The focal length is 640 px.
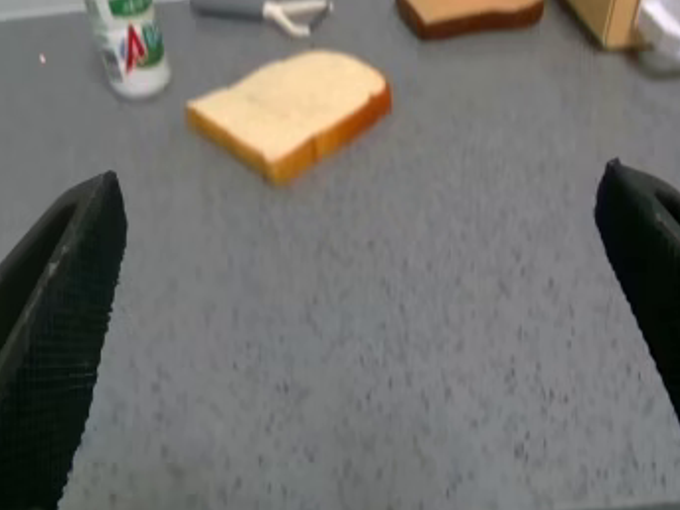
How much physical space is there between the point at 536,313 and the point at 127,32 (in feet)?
1.165

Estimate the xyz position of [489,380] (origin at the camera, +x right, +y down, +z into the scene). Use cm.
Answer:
(7.1, 6.0, 31.4)

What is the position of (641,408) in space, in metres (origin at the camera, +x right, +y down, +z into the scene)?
(0.136, 0.069, 0.300)

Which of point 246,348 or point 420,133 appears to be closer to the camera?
point 246,348

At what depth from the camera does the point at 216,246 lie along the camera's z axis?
388mm

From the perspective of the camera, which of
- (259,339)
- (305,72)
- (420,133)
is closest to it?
(259,339)

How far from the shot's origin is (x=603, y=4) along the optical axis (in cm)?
49.6

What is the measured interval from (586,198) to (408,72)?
0.621 feet

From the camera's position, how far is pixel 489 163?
0.429m

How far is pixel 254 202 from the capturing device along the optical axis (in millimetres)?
414

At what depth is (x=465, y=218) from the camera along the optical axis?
1.288ft

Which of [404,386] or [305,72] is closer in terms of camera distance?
[404,386]

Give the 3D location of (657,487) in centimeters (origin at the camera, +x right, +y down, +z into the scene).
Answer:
(13.1, 9.6, 27.5)

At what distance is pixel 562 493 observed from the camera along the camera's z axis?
0.903 feet

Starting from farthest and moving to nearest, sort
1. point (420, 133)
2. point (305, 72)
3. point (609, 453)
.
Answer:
point (305, 72)
point (420, 133)
point (609, 453)

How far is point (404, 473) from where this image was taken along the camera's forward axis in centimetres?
28.4

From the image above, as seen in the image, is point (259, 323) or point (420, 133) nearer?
point (259, 323)

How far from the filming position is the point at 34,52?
0.588 metres

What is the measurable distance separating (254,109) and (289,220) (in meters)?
0.104

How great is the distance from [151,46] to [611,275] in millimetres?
368

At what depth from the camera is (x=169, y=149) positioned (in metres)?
0.462

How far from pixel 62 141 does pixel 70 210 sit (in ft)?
1.386

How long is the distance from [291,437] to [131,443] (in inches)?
2.97
